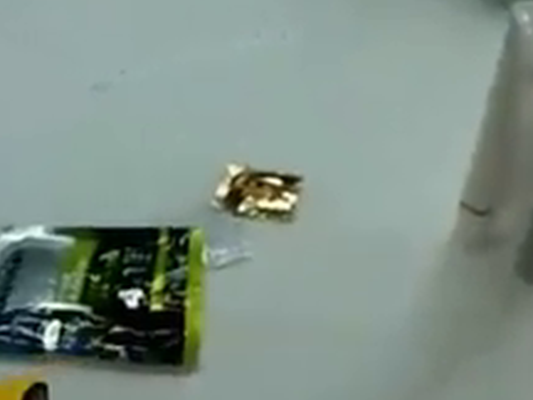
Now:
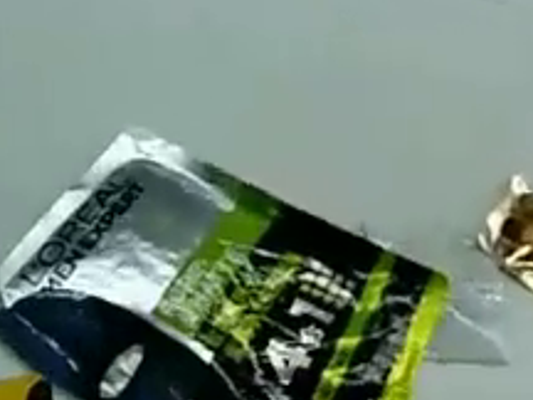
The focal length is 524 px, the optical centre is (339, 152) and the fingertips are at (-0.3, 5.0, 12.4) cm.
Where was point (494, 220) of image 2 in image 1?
[222, 192]
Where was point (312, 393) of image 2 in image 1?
[150, 306]
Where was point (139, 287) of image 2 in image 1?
[42, 296]
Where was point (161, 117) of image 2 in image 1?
[13, 209]
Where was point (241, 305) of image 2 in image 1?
[97, 282]
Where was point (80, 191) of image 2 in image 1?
out of view
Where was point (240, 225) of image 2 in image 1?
[82, 248]
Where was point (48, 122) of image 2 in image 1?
out of view
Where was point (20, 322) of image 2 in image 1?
out of view
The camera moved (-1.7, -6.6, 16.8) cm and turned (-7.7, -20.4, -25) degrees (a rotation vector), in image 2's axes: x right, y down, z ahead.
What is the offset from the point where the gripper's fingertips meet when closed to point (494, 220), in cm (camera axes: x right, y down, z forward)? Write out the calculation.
Match in image 1: (222, 192)
Lens distortion: small
With the camera's turn undone = (222, 192) rotated by (7.7, 20.4, 25) degrees = (415, 111)
Parallax in y = 111 − 220 = -109 px
Pixels from centre = 111 − 152 = -41 px
Depth = (focal length × move down − pixels from centre × move ahead) / parallax = (524 × (-6.6) − (-41) × 16.8) / (-109) = (-3458.4 − (-688.8)) / (-109) = -2769.6 / (-109) = 25.4 cm
Right of the camera ≈ 7.8 cm
Down from the camera ≈ 3.4 cm
Offset = (right, down, depth) − fingertips = (7.8, 3.4, 25.4) − (-0.3, 5.0, 12.4) = (8.1, -1.6, 13.0) cm
Would the fingertips close on that exact spot? no
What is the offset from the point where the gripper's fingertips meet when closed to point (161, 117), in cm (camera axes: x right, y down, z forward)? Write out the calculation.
Match in image 1: (13, 209)
Lens distortion: too large to triangulate
Depth by eye ≈ 24.8 cm
Right of the camera ≈ -8.8 cm
Down from the camera ≈ -1.7 cm
Offset = (right, down, depth) − fingertips = (-8.8, -1.7, 24.8) − (-0.3, 5.0, 12.4) = (-8.5, -6.7, 12.4) cm
Would the fingertips close on that exact spot? no
